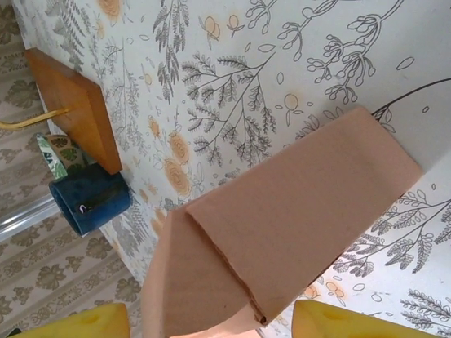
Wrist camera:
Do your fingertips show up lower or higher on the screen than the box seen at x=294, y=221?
The fingertips are lower in the picture.

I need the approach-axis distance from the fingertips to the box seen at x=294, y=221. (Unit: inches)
0.9 in or so.

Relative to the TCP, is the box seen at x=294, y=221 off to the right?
Yep.

